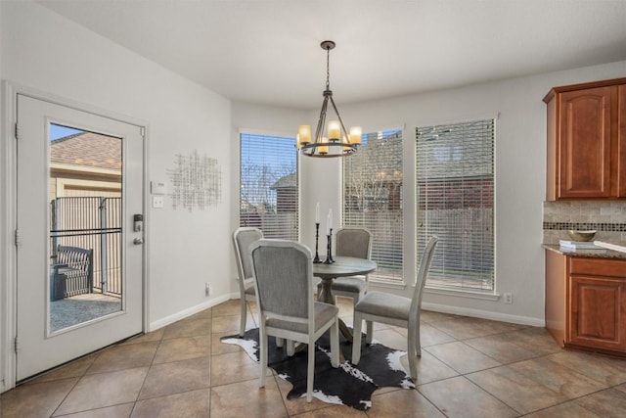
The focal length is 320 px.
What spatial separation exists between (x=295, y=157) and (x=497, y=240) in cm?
283

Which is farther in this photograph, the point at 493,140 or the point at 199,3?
the point at 493,140

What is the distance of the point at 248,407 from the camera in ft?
6.57

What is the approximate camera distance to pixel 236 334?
124 inches

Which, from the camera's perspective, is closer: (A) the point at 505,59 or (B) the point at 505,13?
(B) the point at 505,13

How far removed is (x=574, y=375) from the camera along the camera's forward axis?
7.89 ft

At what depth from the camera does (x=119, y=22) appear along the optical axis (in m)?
2.54

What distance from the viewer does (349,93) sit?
4039 mm

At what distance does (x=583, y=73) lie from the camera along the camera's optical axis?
10.8 feet

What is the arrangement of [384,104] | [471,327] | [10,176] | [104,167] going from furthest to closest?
[384,104]
[471,327]
[104,167]
[10,176]

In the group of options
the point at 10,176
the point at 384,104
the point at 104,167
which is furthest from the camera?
the point at 384,104

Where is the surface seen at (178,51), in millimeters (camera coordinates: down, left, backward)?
(-1501, 1282, -3010)

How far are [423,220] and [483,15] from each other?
2.29 m

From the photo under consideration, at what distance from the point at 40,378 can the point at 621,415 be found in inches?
154

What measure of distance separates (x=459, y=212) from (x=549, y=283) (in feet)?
3.74

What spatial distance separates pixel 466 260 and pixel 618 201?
1523mm

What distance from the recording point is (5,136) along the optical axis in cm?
216

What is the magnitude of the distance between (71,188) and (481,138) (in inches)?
164

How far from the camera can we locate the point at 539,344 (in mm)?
2973

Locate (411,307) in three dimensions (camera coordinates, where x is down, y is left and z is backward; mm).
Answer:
(755, -751, -2414)

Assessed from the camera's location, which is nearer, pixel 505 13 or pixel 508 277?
pixel 505 13

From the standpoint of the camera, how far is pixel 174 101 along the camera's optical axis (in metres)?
3.53

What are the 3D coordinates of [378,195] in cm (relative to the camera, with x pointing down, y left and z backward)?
(-19, -88, -429)
